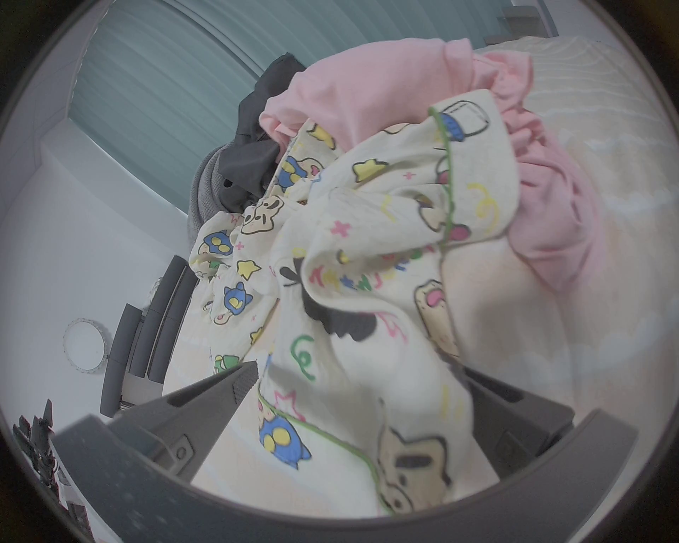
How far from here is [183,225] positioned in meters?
1.547

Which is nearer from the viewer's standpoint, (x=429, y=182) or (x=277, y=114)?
(x=429, y=182)

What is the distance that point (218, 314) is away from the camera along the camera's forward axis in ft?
0.601

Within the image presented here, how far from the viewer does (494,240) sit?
86 mm

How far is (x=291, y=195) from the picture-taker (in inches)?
6.28

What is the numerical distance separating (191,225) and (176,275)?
6.215 feet

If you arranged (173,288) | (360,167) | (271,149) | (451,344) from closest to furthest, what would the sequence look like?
(451,344)
(360,167)
(271,149)
(173,288)

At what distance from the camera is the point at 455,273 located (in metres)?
0.093

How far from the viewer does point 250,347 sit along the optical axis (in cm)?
17.0

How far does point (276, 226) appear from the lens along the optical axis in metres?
0.156

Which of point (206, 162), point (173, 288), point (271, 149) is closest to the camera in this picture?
point (271, 149)

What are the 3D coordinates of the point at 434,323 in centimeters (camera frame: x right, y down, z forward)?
(4.7, 2.6, 8.4)

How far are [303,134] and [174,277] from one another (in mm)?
2079

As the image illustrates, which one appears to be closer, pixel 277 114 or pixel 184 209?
pixel 277 114

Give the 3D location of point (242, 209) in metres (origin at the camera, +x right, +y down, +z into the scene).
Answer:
(-0.124, -0.080, 0.211)

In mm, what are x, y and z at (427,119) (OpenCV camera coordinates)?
(49, -84, 77)

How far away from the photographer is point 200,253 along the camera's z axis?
0.647 feet

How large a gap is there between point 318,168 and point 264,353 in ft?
0.568

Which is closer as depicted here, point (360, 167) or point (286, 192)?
point (360, 167)

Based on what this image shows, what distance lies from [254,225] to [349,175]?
0.100m

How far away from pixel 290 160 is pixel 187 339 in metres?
0.441

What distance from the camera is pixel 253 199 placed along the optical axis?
0.656 feet

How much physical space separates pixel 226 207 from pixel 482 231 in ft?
0.851
